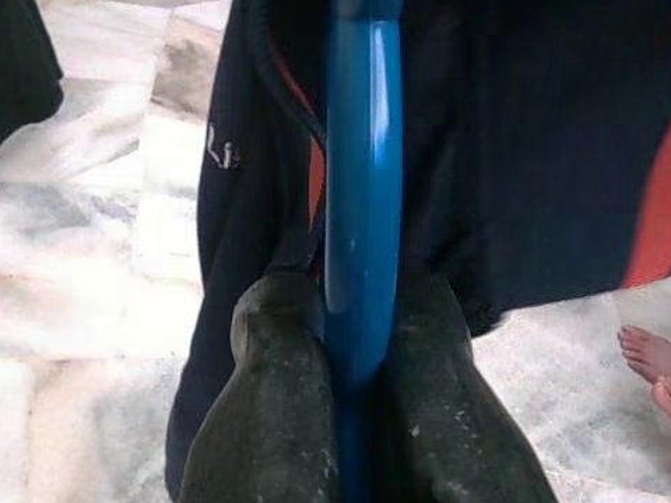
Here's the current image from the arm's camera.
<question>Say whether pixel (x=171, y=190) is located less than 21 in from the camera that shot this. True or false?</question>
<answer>false</answer>
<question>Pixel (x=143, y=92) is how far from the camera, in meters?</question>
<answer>about 1.149 m</answer>
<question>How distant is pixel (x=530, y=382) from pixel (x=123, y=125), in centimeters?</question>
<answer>about 88.3 cm</answer>
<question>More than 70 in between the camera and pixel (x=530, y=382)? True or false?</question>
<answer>false</answer>
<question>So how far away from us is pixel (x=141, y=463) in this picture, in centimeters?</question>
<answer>about 74.6 cm</answer>
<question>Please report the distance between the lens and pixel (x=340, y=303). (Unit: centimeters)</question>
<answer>about 6.9 cm</answer>
